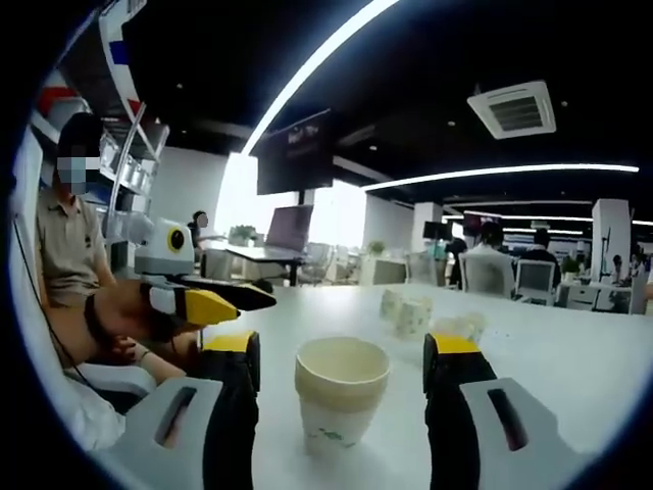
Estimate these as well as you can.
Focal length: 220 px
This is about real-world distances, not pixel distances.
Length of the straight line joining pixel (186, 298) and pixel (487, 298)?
approximately 1175 millimeters
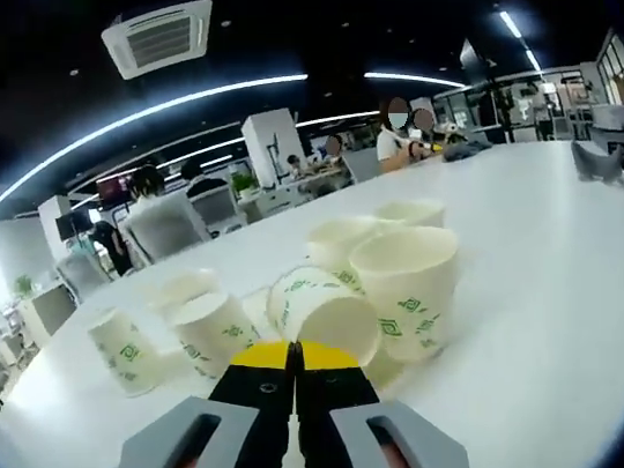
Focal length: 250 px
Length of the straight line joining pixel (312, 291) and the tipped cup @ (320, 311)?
approximately 17 millimeters
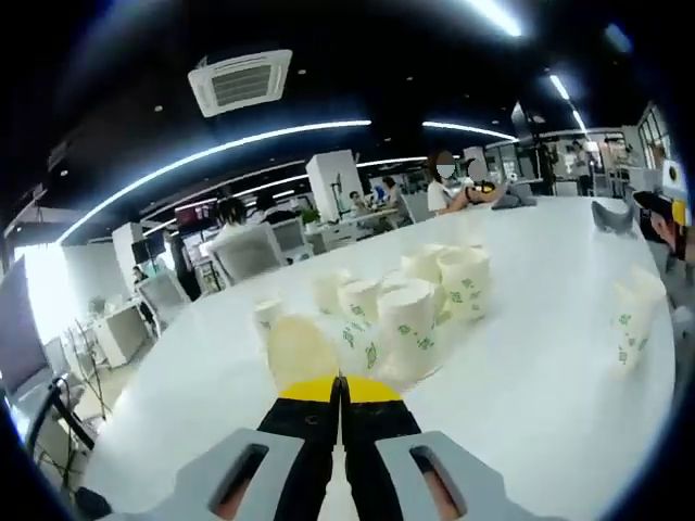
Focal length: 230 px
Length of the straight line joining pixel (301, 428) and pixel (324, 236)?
approximately 2605 millimeters
